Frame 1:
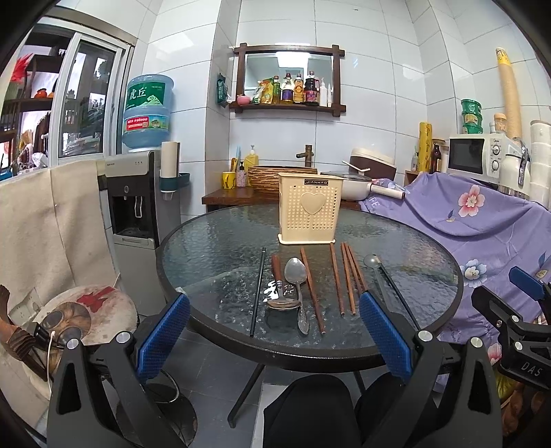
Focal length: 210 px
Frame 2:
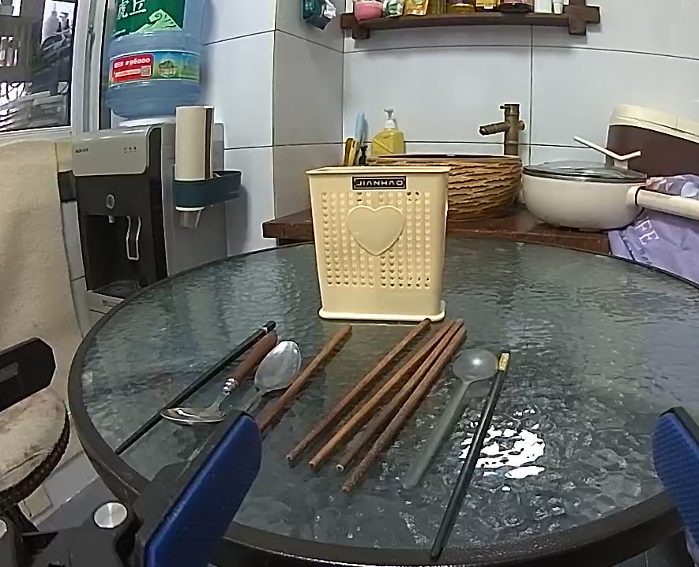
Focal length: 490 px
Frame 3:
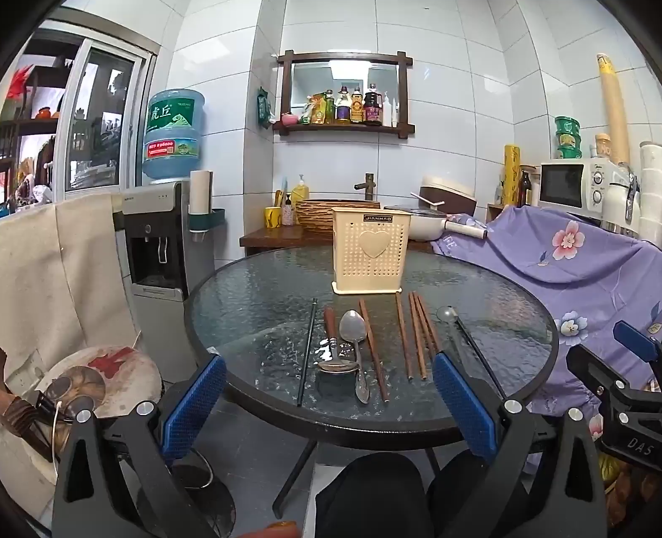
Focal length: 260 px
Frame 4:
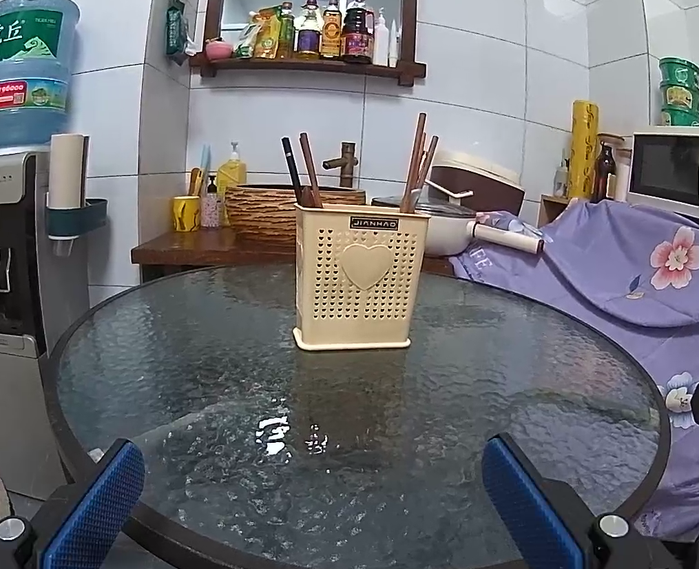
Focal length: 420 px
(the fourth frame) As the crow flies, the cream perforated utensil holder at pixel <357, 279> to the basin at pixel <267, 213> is 603 mm.
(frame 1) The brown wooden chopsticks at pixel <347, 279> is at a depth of 332 mm.
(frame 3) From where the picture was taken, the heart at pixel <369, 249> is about 459 mm away.
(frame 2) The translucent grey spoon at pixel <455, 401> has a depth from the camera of 344 mm.
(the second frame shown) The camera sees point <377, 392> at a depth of 356 mm.
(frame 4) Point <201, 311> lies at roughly 559 mm from the camera.
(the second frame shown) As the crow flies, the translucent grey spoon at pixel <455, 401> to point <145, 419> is 234 mm.
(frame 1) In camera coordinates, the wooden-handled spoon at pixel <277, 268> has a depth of 362 mm.
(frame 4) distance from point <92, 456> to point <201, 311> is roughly 327 mm
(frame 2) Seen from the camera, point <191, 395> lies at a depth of 372 mm.
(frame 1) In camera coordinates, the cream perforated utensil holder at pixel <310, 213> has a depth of 463 mm.
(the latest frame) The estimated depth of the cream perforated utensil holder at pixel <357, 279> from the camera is 453 mm.
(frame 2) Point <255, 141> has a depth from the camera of 1204 mm.
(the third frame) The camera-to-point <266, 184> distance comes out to 1308 mm.
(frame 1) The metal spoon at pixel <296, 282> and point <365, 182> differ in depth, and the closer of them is the metal spoon at pixel <296, 282>.
